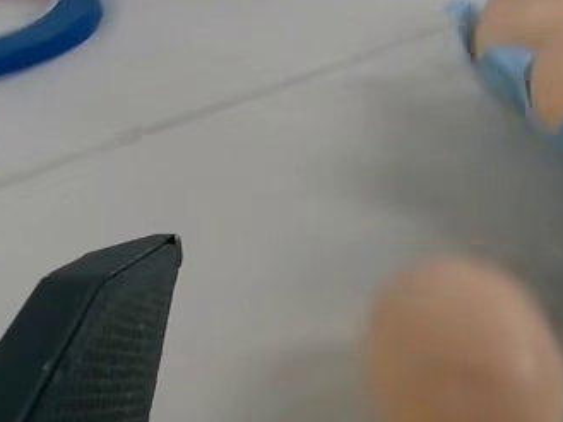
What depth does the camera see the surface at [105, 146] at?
23.8 cm.
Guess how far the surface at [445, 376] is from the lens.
It's about 11.1 cm away.
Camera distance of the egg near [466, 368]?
Roughly 11.0 cm.
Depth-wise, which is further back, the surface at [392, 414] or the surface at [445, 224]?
The surface at [445, 224] is the more distant one.
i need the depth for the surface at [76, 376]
It's 6.8 cm away.
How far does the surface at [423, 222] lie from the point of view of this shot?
That's 19.0 cm.
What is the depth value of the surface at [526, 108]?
The camera is 19.1 cm from the surface at [526, 108].
